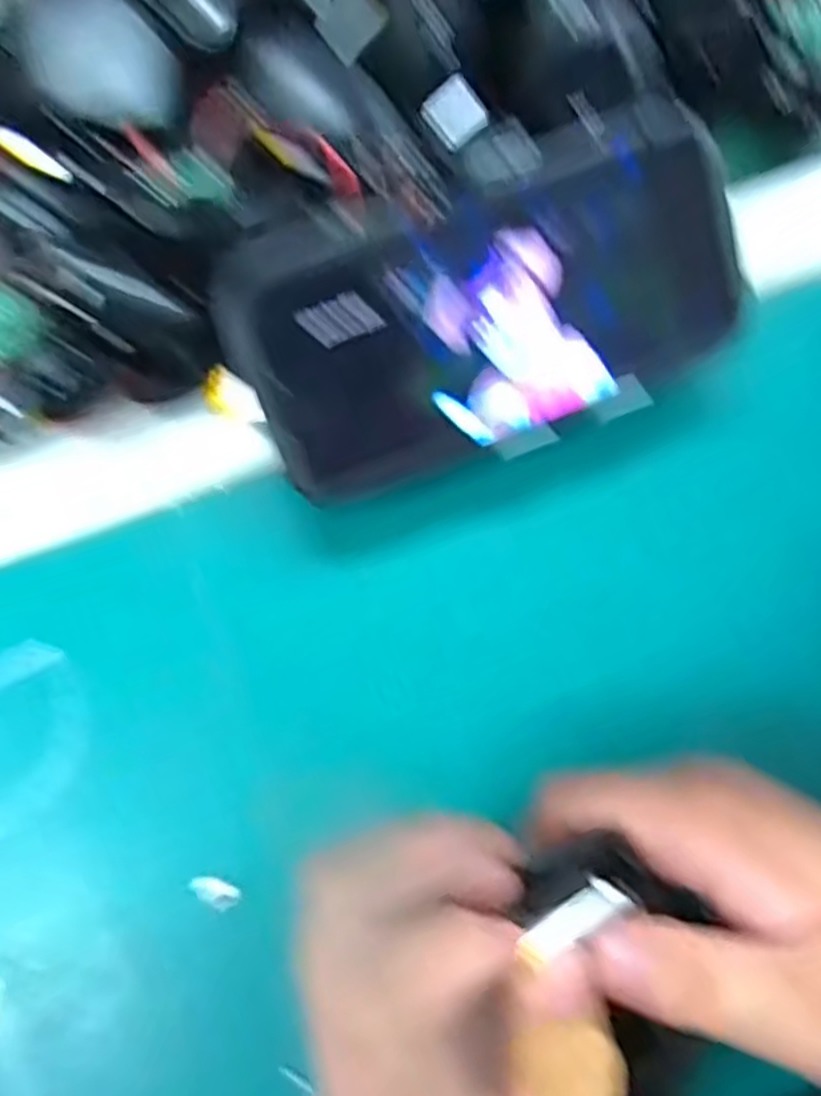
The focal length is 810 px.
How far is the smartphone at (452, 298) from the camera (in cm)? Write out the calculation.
Edge pixels: (235, 372), (726, 183)
Real span parallel to the image plane ≈ 17.9 cm
Span in pixels = √((726 - 235)² + (372 - 183)²) = 526 px
Distance from the camera = focal length · real span / span in pixels = 810 · 17.9 / 526 = 27.6 cm
